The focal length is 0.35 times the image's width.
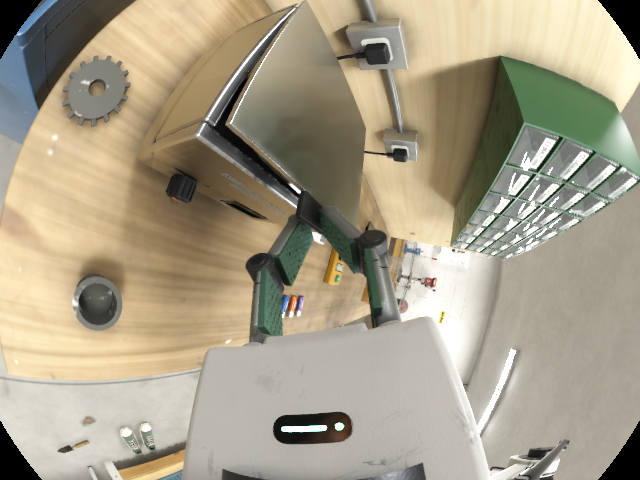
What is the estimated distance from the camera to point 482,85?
9.90 inches

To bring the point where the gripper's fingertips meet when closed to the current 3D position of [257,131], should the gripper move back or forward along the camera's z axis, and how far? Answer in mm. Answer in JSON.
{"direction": "back", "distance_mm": 65}

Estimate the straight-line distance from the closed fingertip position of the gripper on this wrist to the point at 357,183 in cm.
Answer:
11.9

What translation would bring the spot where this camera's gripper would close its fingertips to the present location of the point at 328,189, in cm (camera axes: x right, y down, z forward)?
(1.0, -3.3, 1.6)

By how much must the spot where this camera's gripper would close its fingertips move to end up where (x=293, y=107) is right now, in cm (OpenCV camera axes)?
(-1.3, -7.4, -4.0)

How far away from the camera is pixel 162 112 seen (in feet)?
0.472

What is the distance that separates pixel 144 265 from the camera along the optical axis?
0.185m

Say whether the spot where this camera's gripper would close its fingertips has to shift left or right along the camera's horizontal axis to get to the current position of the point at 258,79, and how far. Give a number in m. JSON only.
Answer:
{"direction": "left", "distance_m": 0.028}

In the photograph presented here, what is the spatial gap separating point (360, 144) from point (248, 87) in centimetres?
20.1

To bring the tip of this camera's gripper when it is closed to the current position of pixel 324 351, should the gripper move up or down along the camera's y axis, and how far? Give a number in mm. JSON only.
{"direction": "down", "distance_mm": 38}

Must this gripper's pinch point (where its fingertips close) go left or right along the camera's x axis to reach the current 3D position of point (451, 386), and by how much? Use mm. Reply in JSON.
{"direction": "right", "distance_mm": 34}

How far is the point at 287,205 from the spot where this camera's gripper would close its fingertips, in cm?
4.0

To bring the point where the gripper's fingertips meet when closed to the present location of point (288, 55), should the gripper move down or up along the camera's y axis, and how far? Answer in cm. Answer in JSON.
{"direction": "up", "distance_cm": 10.9}

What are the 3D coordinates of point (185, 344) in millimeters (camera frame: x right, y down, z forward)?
(-185, 144, 242)

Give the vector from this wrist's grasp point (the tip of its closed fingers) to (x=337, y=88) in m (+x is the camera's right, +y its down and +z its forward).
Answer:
(0.020, -0.141, 0.022)

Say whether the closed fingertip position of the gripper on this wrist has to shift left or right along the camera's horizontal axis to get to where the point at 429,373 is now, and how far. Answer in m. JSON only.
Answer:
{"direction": "right", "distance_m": 0.030}

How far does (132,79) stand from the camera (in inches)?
4.67

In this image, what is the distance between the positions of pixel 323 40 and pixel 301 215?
16.9 centimetres

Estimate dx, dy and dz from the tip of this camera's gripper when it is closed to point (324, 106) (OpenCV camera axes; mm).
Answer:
(6, -101, -1)

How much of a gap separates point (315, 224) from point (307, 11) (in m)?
0.185
